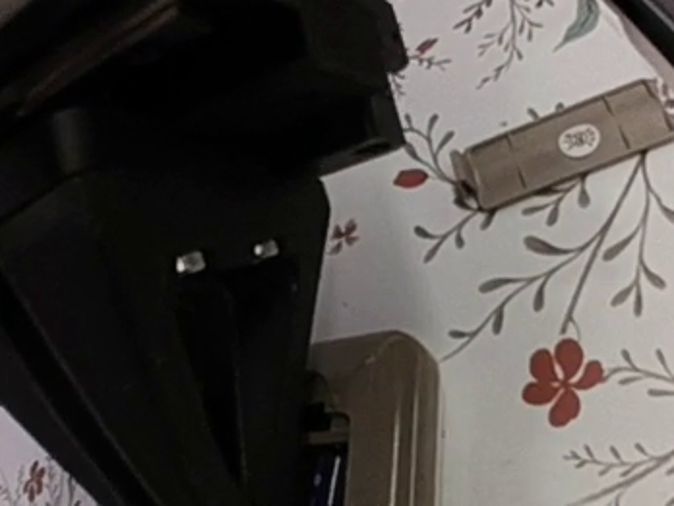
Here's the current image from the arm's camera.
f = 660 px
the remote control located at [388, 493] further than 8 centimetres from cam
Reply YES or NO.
YES

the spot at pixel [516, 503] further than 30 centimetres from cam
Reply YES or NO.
NO

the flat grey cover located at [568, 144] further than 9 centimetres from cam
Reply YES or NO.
YES

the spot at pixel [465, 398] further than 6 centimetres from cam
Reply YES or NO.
YES

